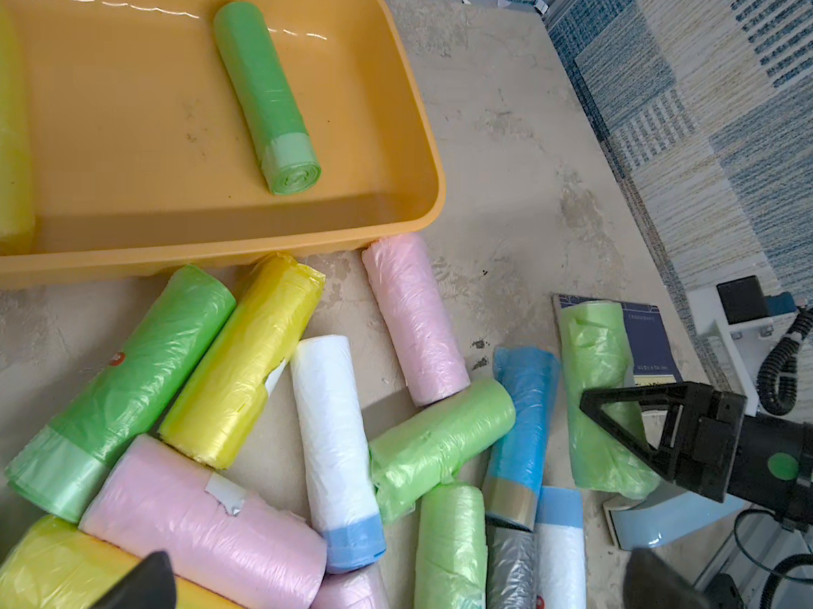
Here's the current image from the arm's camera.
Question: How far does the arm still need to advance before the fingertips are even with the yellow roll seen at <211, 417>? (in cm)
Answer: Around 15.3 centimeters to go.

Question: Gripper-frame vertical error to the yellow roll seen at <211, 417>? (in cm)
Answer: Move 8.9 centimeters down.

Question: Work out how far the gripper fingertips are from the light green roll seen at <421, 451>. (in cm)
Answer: The gap is 23.3 centimeters.

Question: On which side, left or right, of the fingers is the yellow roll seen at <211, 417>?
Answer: Left, as far as I can tell.

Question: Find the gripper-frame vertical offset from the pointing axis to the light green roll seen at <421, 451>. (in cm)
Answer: It's 14.3 centimeters down.

